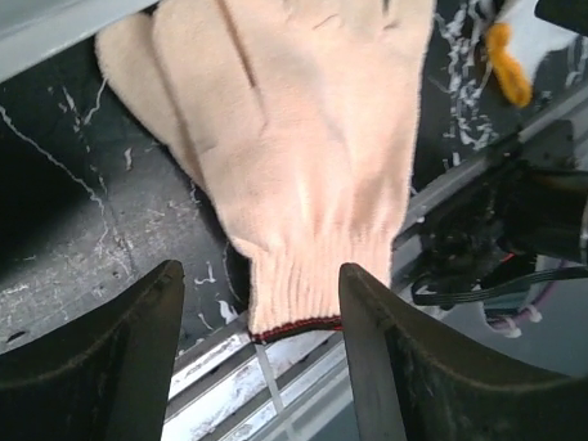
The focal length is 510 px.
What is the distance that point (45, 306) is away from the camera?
18.0cm

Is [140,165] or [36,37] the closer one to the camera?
[36,37]

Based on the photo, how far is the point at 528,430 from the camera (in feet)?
0.163

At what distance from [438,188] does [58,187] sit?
0.236 metres

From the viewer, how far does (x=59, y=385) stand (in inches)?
2.38

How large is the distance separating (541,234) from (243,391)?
8.77 inches

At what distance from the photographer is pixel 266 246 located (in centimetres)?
22.1

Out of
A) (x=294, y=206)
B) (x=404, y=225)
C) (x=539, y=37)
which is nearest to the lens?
(x=294, y=206)

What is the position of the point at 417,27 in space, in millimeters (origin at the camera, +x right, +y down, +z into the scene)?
(60, -94, 248)

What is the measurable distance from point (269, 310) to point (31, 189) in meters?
0.116

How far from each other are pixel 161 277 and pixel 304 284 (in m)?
0.118

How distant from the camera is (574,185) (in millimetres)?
332

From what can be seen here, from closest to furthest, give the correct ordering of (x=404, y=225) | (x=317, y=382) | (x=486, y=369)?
1. (x=486, y=369)
2. (x=317, y=382)
3. (x=404, y=225)

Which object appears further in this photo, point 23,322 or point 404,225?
point 404,225

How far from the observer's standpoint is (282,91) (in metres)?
0.208

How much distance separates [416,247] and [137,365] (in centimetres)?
25.5

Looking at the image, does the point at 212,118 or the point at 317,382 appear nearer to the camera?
the point at 212,118

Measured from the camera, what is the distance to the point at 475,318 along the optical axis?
1.278 feet

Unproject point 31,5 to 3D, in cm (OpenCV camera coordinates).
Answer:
(-8.6, -7.1, 15.9)

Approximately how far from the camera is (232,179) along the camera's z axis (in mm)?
207

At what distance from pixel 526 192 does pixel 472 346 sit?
29.4 centimetres

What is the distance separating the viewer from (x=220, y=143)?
201 millimetres

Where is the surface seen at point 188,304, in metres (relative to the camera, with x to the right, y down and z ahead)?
(-0.047, 0.037, 0.221)
